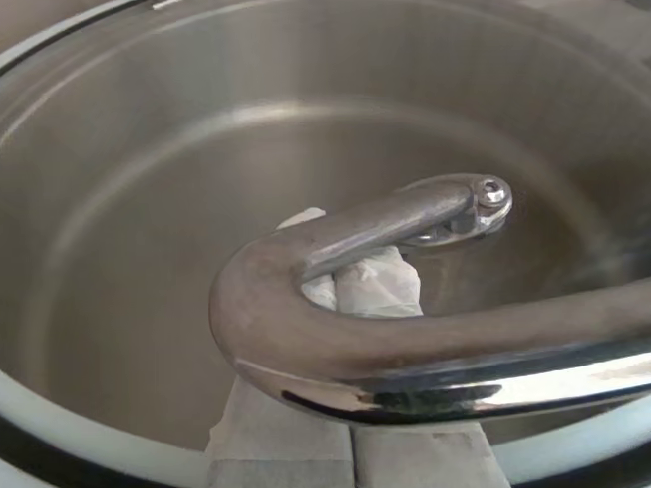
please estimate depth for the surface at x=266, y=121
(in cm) about 38.3 cm
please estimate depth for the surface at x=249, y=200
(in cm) about 36.9 cm
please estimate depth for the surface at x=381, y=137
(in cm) about 37.6 cm
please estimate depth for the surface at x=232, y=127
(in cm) about 38.1 cm
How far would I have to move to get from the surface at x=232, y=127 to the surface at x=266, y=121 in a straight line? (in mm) about 20 mm
